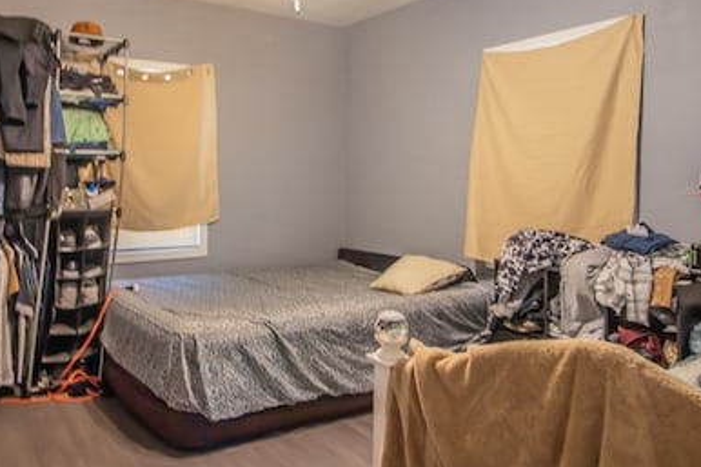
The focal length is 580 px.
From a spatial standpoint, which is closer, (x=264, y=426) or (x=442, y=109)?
(x=264, y=426)

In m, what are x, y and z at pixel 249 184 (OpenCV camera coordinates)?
(-0.81, -0.39, 4.46)

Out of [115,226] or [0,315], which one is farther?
[115,226]

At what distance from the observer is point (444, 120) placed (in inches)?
161

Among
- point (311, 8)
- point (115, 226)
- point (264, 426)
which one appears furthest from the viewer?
point (311, 8)

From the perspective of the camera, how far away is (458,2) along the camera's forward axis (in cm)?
390

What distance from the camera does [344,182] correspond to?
197 inches

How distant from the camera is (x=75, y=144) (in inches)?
129

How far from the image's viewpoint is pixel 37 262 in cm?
317

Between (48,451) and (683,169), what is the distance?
10.8 ft

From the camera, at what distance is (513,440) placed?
42.7 inches

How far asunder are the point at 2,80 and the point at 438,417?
9.42 ft

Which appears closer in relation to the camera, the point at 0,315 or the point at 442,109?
the point at 0,315

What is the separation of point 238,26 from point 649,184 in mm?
2950

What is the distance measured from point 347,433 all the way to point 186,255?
1.88 metres

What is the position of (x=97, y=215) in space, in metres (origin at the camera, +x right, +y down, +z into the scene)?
(-1.58, -0.11, 3.42)

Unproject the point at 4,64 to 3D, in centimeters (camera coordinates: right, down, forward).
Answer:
(-188, -92, 286)

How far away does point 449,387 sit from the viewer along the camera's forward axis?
47.0 inches

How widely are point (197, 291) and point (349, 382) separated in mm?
1126

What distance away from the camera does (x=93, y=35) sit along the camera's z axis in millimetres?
3215

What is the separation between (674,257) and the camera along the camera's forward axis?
2.74 meters

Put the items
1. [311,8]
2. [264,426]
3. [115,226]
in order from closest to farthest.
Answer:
[264,426], [115,226], [311,8]

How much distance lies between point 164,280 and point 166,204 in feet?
1.77
